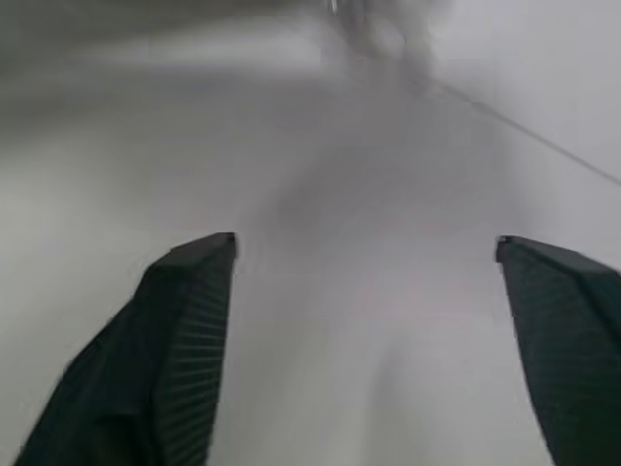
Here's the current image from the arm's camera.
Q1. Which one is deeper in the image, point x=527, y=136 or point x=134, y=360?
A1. point x=527, y=136

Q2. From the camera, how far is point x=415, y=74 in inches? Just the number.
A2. 10

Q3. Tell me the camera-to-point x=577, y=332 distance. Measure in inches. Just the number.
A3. 3

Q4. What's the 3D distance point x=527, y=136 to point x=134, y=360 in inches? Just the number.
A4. 9

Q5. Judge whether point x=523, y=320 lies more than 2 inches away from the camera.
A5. Yes.

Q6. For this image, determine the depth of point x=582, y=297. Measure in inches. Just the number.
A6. 3

